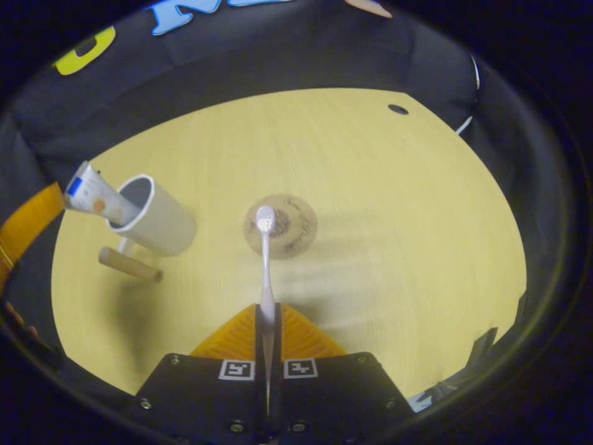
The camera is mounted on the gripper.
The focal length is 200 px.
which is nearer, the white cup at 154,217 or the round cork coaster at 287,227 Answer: white cup
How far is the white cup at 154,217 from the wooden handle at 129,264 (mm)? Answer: 69
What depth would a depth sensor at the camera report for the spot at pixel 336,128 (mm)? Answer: 343
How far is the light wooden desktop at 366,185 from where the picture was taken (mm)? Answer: 271
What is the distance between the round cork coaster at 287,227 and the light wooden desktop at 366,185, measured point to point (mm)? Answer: 130
